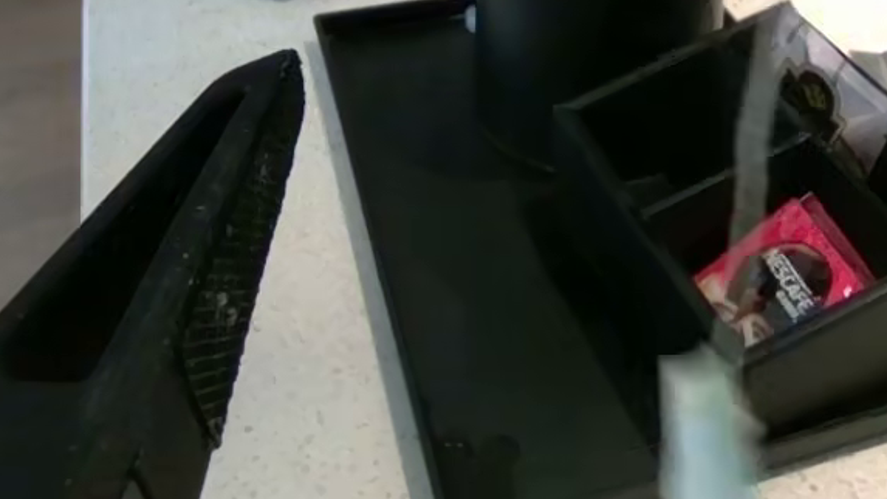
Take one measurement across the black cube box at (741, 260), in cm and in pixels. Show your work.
Physical span ≈ 14.1 cm
Opposite edges: (659, 356), (886, 93)
Span in the image = √((886 − 659)² + (356 − 93)²) = 347 px
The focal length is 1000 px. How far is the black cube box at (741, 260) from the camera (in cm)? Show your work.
Distance = focal length × physical span / span in the image = 1000 × 14.1 / 347 = 40.6 cm
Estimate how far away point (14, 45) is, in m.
2.126
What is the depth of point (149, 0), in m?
0.652
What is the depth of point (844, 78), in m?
0.425
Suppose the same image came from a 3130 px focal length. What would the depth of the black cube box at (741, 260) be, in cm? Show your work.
Distance = focal length × physical span / span in the image = 3130 × 14.1 / 347 = 127.2 cm
